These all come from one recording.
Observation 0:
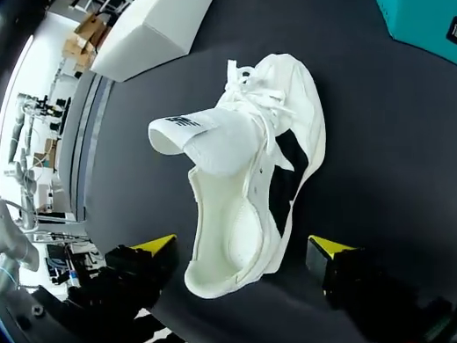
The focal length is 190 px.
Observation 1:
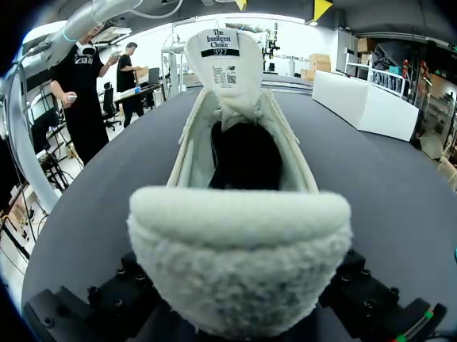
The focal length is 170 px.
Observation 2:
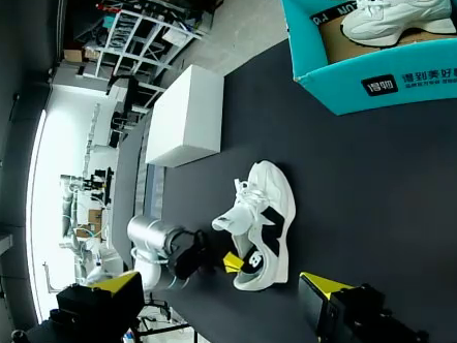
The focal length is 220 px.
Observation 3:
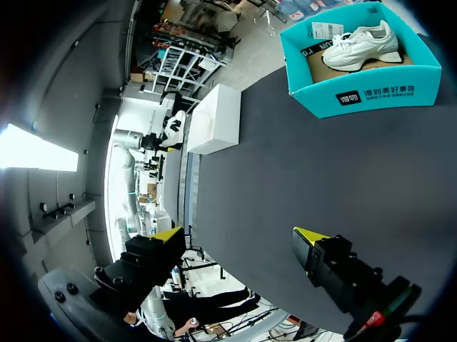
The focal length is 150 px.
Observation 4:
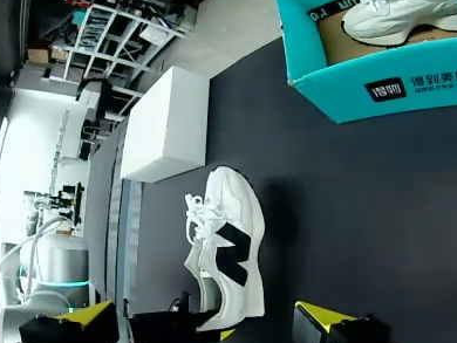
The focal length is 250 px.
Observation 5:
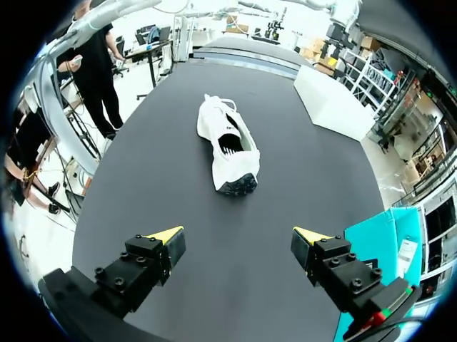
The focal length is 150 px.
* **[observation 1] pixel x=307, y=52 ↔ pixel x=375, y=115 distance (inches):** 164.4
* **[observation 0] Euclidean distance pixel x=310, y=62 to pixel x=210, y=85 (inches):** 7.0
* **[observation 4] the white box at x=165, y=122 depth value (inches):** 25.6
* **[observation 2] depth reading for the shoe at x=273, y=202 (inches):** 17.7
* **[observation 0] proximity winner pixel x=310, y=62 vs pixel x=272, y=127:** pixel x=272, y=127
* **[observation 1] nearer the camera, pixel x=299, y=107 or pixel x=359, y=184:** pixel x=359, y=184
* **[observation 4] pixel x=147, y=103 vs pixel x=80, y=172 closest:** pixel x=147, y=103
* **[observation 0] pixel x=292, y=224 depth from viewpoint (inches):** 8.6
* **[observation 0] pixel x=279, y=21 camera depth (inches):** 9.6
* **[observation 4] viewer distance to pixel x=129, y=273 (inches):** 42.0
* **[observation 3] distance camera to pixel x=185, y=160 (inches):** 56.6
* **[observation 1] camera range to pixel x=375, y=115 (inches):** 12.3
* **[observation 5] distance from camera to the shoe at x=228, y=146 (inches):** 13.0
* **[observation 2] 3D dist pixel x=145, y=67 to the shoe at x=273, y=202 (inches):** 193.6
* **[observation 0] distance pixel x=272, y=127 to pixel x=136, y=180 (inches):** 14.7
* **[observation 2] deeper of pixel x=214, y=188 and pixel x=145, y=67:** pixel x=145, y=67
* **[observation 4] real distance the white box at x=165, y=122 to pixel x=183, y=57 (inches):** 107.3
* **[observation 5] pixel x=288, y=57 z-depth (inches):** 47.7
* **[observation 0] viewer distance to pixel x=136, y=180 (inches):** 16.0
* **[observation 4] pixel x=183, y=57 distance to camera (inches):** 116.5
